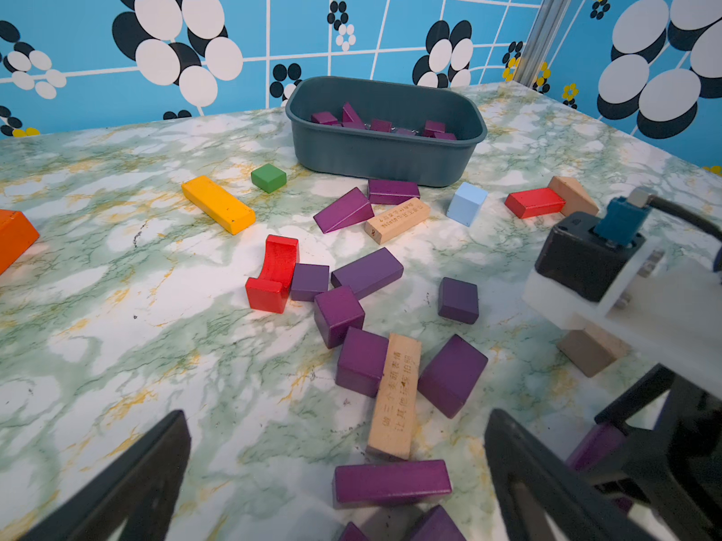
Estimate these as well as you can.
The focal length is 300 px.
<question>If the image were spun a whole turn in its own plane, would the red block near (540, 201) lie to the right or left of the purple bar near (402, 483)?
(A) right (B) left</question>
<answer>(A) right</answer>
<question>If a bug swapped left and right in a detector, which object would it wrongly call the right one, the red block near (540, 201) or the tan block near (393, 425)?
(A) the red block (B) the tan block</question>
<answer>(B) the tan block</answer>
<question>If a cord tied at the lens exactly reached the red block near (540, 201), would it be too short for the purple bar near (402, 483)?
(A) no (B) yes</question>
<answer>(A) no</answer>
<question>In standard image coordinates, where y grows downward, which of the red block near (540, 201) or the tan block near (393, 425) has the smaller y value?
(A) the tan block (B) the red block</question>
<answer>(B) the red block</answer>
